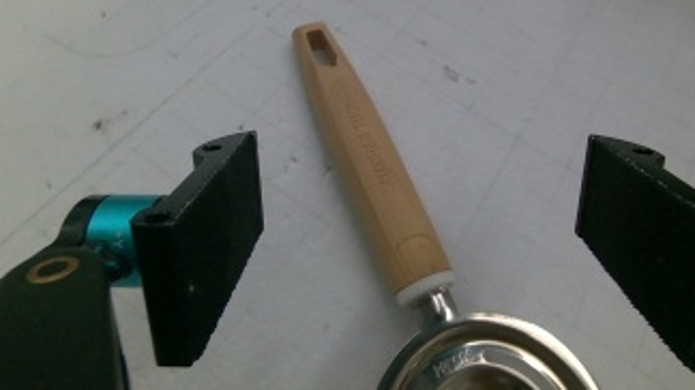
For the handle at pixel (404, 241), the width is 2 cm.
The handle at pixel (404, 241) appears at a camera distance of 15 cm.
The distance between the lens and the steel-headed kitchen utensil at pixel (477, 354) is 14 cm.
